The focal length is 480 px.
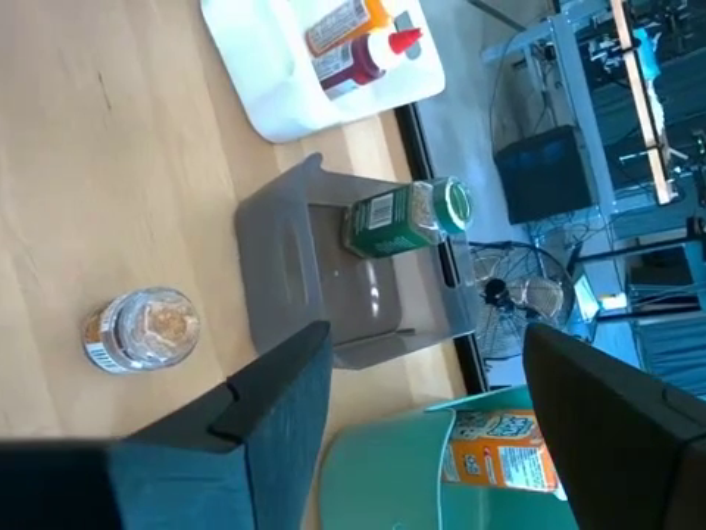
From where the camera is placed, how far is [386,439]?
1.079ft

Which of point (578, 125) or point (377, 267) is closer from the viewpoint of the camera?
point (377, 267)

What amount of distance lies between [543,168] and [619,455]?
291.4 cm

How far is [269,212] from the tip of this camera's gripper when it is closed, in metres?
0.22

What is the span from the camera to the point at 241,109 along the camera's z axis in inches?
14.62

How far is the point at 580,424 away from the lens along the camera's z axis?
79mm

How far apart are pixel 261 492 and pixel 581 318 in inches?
137.86

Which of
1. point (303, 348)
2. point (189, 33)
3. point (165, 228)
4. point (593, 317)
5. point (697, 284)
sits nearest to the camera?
point (303, 348)

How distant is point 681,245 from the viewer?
112.57 inches

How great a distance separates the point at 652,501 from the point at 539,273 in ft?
6.22

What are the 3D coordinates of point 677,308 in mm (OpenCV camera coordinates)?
(2257, 302, 3146)

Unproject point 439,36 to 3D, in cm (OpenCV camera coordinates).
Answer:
(47.8, -126.4, 259.5)

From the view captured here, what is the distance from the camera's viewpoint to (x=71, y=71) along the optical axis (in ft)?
0.93

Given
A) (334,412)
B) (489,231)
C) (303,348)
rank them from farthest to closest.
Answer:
(489,231) → (334,412) → (303,348)

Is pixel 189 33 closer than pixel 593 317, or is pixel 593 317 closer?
pixel 189 33

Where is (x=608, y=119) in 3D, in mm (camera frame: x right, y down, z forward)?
(1581, -898, 2830)

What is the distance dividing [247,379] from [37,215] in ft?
0.77

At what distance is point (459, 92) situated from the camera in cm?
265.8

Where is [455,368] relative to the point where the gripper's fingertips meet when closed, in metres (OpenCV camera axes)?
(0.097, 0.099, 0.423)

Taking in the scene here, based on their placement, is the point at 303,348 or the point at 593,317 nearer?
the point at 303,348

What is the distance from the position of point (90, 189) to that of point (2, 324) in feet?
0.28

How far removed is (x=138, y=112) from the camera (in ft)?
1.01

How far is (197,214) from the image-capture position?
0.33 meters

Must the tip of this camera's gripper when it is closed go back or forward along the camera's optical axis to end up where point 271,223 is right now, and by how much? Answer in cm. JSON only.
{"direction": "forward", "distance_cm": 20.5}

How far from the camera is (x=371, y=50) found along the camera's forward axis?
1.167 ft

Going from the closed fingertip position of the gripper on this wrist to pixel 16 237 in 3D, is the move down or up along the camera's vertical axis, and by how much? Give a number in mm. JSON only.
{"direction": "up", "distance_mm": 31}

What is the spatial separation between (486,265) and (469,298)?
1.54m
